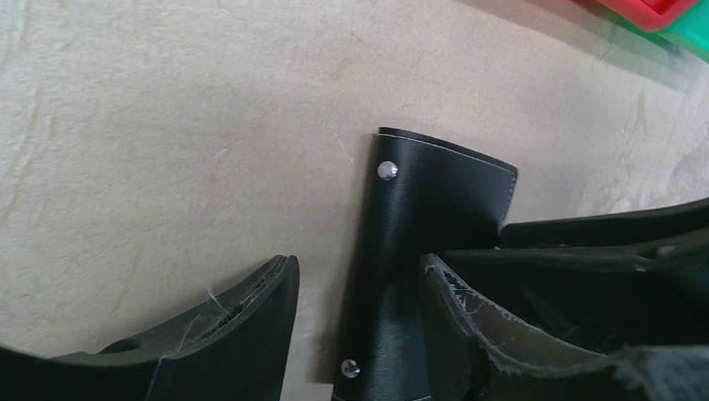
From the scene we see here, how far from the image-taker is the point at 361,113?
0.535ft

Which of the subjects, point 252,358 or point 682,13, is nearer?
point 252,358

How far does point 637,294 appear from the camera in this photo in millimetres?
110

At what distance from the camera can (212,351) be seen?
72 millimetres

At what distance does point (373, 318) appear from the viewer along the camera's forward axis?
0.537 feet

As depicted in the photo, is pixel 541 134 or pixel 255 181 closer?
pixel 255 181

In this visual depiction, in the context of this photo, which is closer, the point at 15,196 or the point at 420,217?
the point at 15,196

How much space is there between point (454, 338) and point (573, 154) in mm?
202

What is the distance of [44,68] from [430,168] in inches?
4.74

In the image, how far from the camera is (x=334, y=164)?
160 mm

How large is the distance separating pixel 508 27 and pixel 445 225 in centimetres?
10.3

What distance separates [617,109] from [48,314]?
0.302m

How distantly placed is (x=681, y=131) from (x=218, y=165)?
35.4cm

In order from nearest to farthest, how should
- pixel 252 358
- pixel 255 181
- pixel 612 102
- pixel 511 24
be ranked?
pixel 252 358 → pixel 255 181 → pixel 511 24 → pixel 612 102

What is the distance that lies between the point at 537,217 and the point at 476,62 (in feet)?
0.309

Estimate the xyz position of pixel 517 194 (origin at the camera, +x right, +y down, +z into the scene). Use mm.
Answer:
(85, -3, 221)

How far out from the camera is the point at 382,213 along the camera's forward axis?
16.1 cm

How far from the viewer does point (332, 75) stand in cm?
15.4

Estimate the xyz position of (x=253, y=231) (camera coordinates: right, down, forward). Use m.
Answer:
(-0.033, 0.010, 0.147)

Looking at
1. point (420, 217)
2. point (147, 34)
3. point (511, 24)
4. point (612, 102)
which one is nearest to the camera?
point (147, 34)

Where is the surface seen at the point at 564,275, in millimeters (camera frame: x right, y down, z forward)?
(62, 22, 125)

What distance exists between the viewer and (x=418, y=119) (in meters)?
0.178

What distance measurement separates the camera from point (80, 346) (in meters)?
0.124
